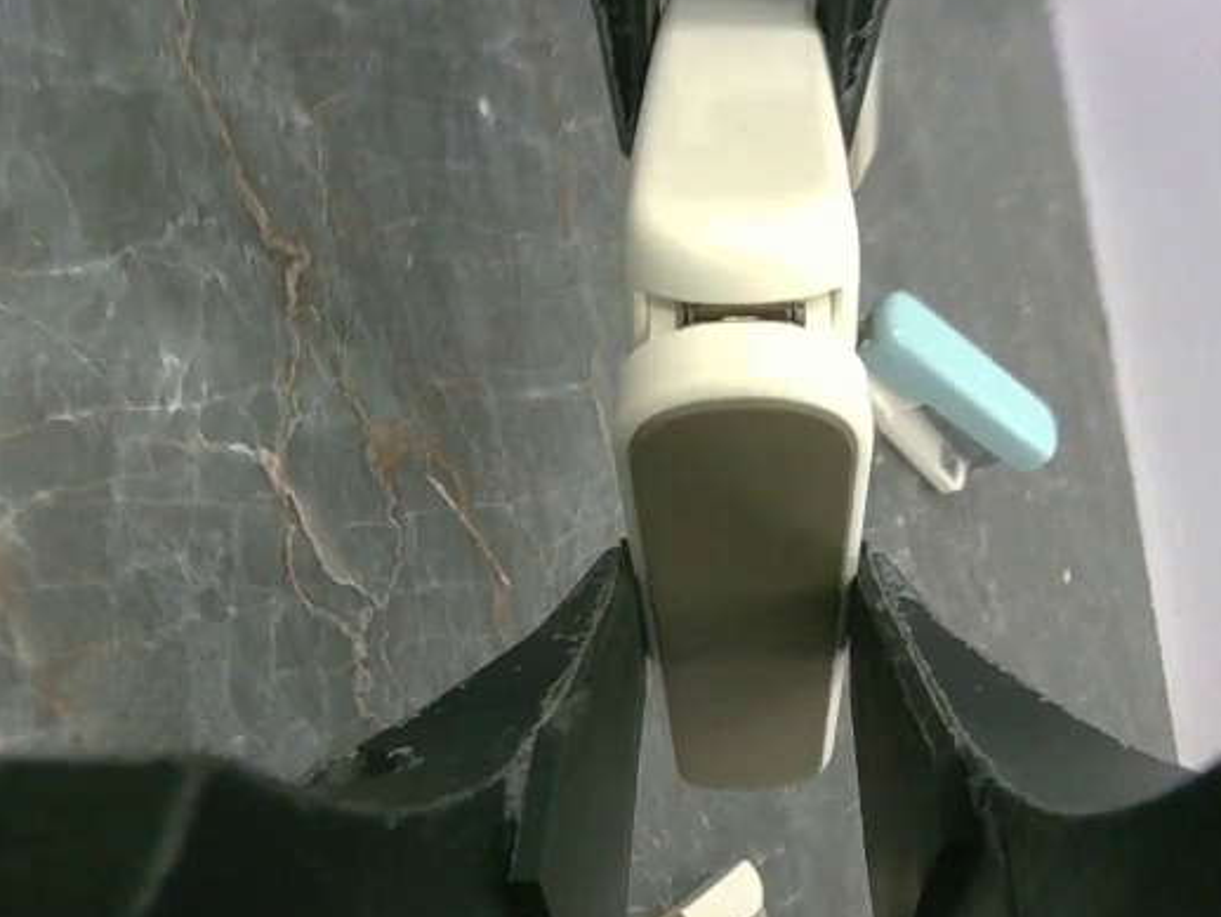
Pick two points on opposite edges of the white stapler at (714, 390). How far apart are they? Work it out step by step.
Physical size ≈ 2.6 cm
Edges: (621, 390), (868, 392)
Size in the image = √((868 - 621)² + (392 - 390)²) = 247 px
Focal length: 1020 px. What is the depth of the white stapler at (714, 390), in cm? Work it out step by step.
Depth = focal length × physical size / size in the image = 1020 × 2.6 / 247 = 10.7 cm
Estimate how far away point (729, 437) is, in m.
0.107
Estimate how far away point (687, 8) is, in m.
0.161
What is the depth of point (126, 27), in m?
0.203
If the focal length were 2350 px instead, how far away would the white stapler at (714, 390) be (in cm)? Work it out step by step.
Depth = focal length × physical size / size in the image = 2350 × 2.6 / 247 = 24.7 cm
